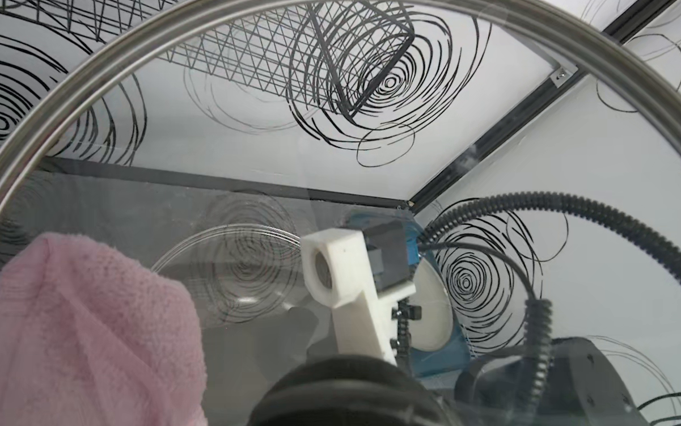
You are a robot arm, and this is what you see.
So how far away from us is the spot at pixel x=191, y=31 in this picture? 0.142 meters
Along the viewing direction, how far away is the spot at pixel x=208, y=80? 0.502 meters
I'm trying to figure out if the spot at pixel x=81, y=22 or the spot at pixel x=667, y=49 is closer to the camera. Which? the spot at pixel x=81, y=22
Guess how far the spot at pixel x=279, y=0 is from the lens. 0.140 meters
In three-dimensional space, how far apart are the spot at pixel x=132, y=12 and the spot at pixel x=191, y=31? 0.341 meters
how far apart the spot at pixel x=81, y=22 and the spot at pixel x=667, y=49 0.800 meters
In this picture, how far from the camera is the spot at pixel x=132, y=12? 0.409 meters
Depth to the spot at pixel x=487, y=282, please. 0.799 meters
